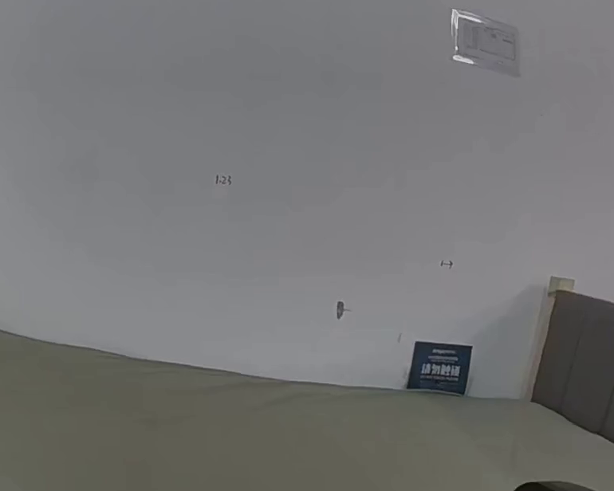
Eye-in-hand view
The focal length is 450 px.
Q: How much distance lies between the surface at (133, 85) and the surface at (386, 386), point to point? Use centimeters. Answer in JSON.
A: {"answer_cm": 103.8}
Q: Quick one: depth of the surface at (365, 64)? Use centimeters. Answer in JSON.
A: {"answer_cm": 113.2}
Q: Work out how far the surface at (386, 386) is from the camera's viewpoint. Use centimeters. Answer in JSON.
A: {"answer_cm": 118.5}
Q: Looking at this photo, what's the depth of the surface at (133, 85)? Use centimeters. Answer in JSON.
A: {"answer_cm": 105.8}
